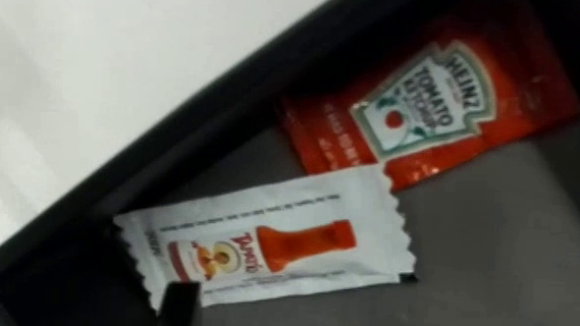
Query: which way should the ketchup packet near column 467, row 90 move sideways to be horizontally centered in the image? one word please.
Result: left
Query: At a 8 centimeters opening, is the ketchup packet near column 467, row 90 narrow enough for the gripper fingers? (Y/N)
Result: Y
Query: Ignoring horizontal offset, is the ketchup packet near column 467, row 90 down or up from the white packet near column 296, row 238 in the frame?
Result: up
